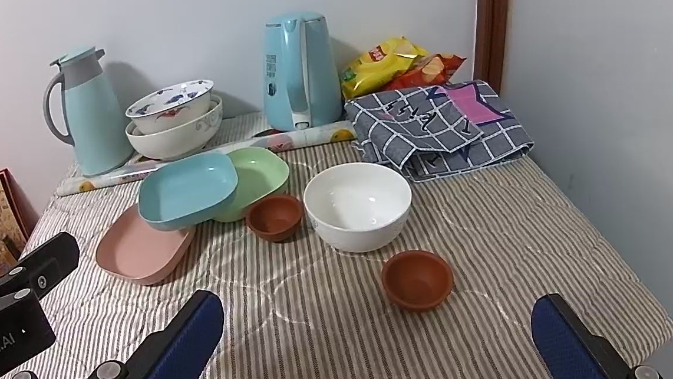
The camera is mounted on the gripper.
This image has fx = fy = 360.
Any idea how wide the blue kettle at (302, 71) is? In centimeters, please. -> ~12.9 centimeters
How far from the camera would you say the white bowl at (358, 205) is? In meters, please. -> ~0.454 meters
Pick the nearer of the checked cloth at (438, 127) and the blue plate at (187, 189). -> The blue plate
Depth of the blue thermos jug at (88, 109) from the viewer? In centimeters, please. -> ~49.9 centimeters
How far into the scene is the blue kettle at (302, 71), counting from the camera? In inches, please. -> ~20.9 inches
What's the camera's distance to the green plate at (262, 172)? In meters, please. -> ~0.546 meters
